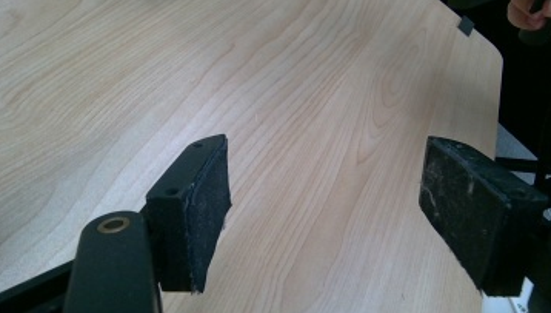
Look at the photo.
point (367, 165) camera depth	0.25 m
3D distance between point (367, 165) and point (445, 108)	0.14 m
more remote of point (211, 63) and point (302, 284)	Point (211, 63)
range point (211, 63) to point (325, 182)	0.12 m
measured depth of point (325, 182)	0.23 m
